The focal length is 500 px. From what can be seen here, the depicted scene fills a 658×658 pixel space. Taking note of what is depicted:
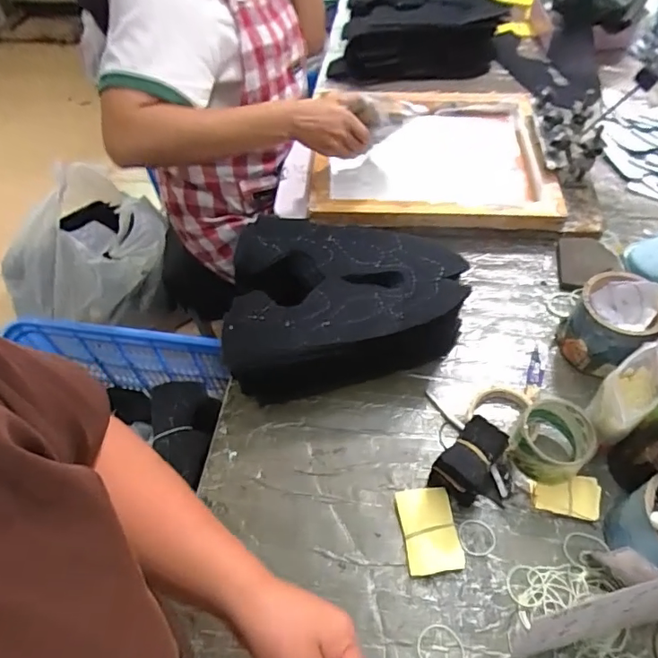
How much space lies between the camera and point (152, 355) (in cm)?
102.6

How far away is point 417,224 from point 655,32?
42.9cm

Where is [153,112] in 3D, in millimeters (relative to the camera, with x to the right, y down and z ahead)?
(-223, -277, 674)

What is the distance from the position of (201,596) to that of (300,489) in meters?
0.261

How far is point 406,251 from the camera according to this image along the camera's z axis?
68.2cm

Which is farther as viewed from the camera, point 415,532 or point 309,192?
point 309,192

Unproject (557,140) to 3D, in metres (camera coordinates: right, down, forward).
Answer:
(0.387, -0.319, 0.847)

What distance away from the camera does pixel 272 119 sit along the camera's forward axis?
715 mm

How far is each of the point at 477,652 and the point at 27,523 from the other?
46.2 centimetres

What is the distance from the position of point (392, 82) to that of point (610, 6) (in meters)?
0.487

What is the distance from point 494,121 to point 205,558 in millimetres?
927

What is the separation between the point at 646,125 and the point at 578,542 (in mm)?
831

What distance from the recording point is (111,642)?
25.0 centimetres

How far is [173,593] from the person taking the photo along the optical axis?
370mm

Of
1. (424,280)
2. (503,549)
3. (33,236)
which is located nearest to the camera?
(503,549)

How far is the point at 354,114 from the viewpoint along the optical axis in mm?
728

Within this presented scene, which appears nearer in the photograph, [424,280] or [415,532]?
[415,532]

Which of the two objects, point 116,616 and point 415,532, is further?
point 415,532

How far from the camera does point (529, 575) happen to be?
540 millimetres

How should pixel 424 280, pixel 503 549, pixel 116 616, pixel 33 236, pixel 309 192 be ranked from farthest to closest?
1. pixel 33 236
2. pixel 309 192
3. pixel 424 280
4. pixel 503 549
5. pixel 116 616

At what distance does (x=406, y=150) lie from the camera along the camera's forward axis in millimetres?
1019

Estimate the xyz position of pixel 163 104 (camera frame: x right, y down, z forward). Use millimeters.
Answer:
(-213, -290, 680)

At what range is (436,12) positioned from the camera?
107.4 centimetres
